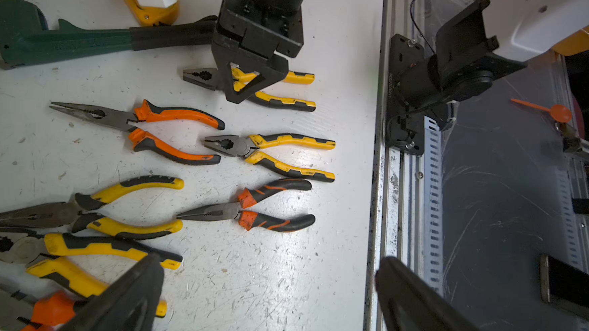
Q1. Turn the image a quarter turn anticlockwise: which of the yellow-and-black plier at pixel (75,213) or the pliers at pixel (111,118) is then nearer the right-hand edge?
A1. The yellow-and-black plier

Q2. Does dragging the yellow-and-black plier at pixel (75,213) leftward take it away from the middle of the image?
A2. Yes

